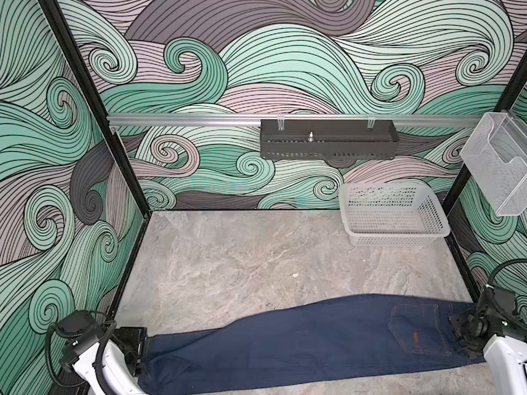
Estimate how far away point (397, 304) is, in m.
0.95
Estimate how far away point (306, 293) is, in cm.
101.0
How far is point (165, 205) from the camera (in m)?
1.28
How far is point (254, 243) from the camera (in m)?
1.15
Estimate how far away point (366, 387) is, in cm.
82.5
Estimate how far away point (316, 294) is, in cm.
101.2
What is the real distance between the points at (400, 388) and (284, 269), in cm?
48.4
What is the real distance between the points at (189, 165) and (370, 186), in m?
0.68
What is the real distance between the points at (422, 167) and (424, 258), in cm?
33.5
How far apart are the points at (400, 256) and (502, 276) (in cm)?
30.2
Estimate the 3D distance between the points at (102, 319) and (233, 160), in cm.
67.4
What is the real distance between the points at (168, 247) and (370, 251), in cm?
72.8
